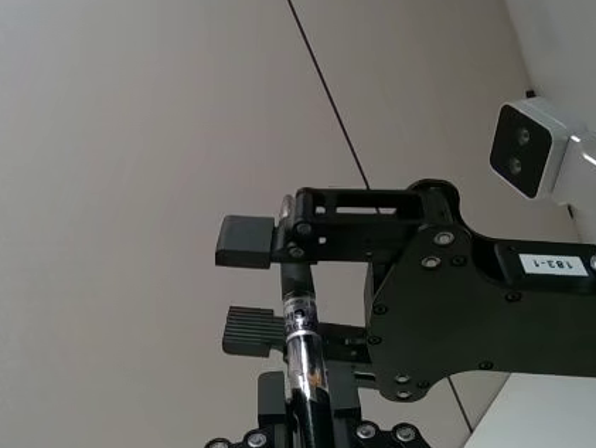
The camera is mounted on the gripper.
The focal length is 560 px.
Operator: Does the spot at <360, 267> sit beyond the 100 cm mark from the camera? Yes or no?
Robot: no
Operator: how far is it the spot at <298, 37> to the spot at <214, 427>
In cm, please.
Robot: roughly 33.1 cm
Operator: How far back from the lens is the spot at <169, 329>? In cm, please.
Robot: roughly 36.4 cm
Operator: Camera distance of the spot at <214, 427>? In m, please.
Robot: roughly 0.372 m
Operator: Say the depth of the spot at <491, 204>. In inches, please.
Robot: roughly 26.2 in
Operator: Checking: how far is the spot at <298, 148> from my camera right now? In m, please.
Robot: roughly 0.472 m
